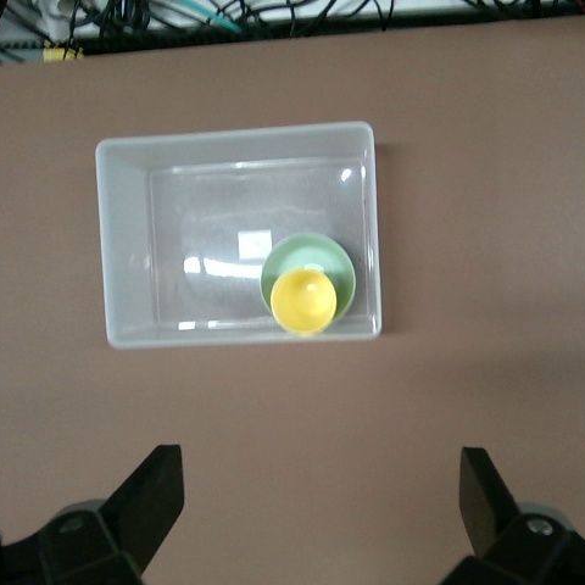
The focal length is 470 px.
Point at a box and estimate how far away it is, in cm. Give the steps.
Location: (122, 245)
Edge pixels: (233, 130), (246, 343)
Span in pixels = √((246 − 233)² + (343 − 130)²) = 213 px
True span ≈ 24.2 cm
Depth = focal length × true span / span in pixels = 470 × 24.2 / 213 = 53.4 cm
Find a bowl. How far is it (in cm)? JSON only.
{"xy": [310, 255], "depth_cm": 62.4}
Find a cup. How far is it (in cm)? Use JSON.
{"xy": [305, 301], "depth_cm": 54.8}
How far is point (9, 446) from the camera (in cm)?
66.1
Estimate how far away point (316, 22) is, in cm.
62.1
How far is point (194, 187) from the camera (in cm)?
63.4
